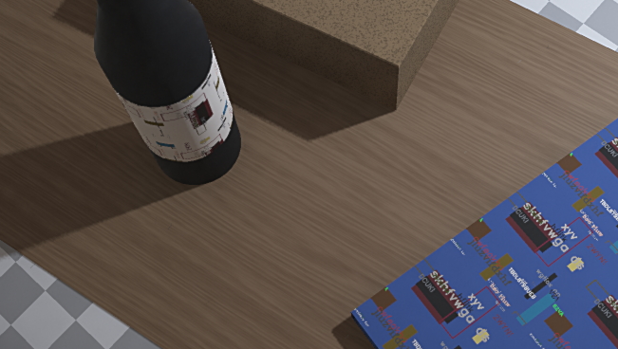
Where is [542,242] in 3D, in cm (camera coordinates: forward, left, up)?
(52.3, -14.6, -4.2)

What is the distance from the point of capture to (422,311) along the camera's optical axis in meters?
0.511

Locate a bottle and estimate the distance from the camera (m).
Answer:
(161, 66), 0.433 m

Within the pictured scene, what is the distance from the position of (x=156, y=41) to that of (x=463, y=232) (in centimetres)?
22.8

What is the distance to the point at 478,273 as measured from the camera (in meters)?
0.518

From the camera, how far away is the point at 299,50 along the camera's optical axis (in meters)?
0.576

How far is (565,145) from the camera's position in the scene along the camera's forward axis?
1.841 feet

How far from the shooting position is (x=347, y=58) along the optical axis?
0.549m

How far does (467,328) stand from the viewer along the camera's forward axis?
0.505 meters

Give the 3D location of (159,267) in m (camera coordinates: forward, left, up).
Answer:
(0.547, 0.096, -0.061)

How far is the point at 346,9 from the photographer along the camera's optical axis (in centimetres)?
54.2

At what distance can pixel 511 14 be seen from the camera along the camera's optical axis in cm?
60.3
